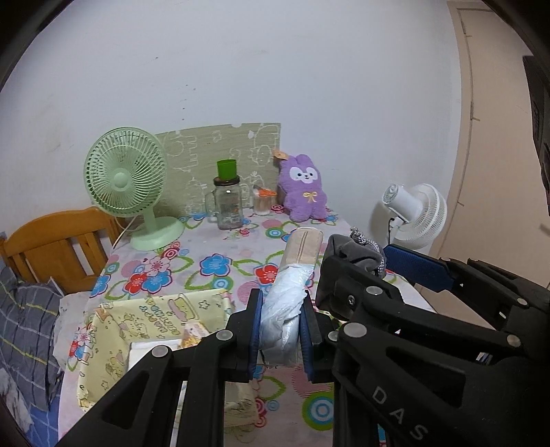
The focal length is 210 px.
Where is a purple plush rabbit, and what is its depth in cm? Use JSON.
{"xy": [298, 177], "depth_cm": 61.2}
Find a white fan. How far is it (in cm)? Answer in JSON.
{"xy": [419, 207], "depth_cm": 69.1}
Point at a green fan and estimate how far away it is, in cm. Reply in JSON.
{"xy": [124, 166], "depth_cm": 33.6}
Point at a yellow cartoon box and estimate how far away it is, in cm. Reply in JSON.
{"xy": [182, 318], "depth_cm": 25.2}
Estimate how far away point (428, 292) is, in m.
1.191
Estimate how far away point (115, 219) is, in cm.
55.0
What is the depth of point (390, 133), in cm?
71.2
